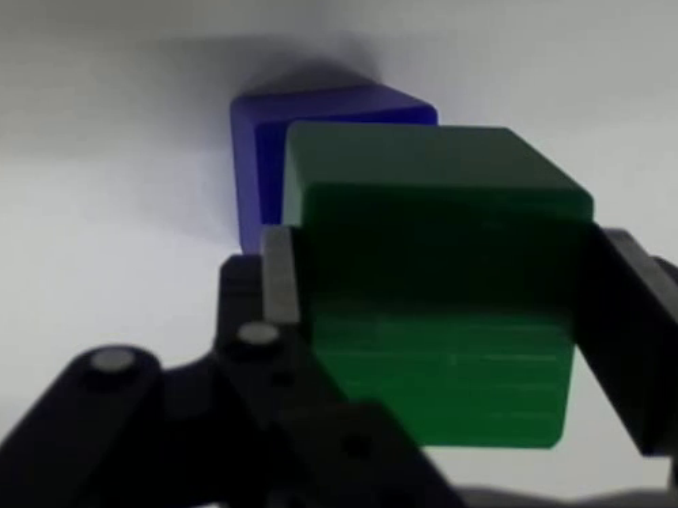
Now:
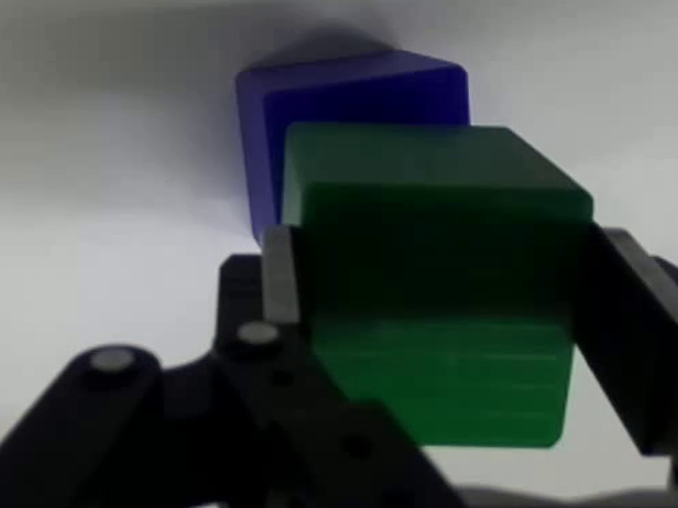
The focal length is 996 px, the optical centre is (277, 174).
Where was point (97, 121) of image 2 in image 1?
[101, 138]
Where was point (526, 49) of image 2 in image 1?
[495, 85]
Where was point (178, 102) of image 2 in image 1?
[175, 123]
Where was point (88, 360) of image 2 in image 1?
on the gripper
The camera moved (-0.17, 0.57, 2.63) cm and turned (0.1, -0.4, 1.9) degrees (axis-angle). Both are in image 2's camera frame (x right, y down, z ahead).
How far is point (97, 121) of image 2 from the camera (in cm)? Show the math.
Match in image 1: (101, 138)
Lens distortion: small
Without the rotation = (101, 138) rotated by (-0.1, 0.4, -1.9) degrees = (107, 146)
Shift in y = 146 − 121 = 25 px
Pixels from centre = 146 − 174 = -28 px
Depth = (focal length × move down − pixels from centre × move ahead) / shift = (996 × 0.57 − (-28) × 2.63) / 25 = (567.72 − (-73.64)) / 25 = 641.36 / 25 = 25.7 cm
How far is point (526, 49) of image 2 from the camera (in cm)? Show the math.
Match in image 1: (495, 85)
Lens distortion: small
Without the rotation = (495, 85) rotated by (-0.1, 0.4, -1.9) degrees = (499, 79)
Shift in y = 79 − 49 = 30 px
Pixels from centre = 79 − 174 = -95 px
Depth = (focal length × move down − pixels from centre × move ahead) / shift = (996 × 0.57 − (-95) × 2.63) / 30 = (567.72 − (-249.85)) / 30 = 817.57 / 30 = 27.3 cm
